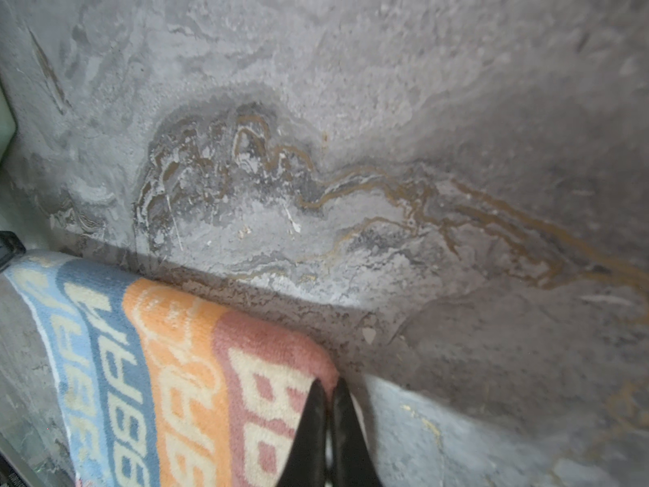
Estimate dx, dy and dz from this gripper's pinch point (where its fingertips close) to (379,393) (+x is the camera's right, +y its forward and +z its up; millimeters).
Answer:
(21, 8, -4)

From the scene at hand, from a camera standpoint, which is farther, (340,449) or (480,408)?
(480,408)

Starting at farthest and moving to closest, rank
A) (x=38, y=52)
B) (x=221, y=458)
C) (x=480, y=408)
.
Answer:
(x=38, y=52) → (x=221, y=458) → (x=480, y=408)

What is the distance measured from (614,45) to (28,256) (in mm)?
284

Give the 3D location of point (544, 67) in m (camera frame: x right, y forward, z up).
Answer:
(0.054, 0.065, 0.040)

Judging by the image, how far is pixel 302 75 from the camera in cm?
9.2

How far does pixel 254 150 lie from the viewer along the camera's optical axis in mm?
107

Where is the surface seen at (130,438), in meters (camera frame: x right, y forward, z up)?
(-0.129, 0.186, -0.122)

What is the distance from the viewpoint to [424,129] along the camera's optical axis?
0.259 ft

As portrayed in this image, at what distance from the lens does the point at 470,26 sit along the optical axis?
6.9 cm

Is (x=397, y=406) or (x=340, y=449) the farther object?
(x=397, y=406)

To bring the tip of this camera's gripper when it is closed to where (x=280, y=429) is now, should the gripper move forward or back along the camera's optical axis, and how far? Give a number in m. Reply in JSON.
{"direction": "forward", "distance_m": 0.019}

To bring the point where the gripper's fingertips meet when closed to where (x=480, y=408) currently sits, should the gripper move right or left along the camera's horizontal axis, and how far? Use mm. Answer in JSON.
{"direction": "right", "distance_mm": 50}

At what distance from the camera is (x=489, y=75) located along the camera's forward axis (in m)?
0.070

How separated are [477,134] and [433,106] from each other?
0.046 feet

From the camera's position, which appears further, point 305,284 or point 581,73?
point 305,284

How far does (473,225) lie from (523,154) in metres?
0.021

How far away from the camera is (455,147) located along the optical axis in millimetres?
76

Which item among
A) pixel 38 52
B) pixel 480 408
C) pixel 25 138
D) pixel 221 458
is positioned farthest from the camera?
pixel 25 138

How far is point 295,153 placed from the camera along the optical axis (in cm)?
9.9

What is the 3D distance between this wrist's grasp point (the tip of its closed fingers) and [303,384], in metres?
0.010

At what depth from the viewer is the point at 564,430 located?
7.8 cm

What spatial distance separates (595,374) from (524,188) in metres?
0.050

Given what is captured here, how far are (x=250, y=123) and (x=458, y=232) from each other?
0.084 m

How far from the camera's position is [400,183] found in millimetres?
85

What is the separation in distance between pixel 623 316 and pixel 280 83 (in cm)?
11.9

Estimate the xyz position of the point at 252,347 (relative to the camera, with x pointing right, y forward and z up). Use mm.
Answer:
(-29, 109, -38)
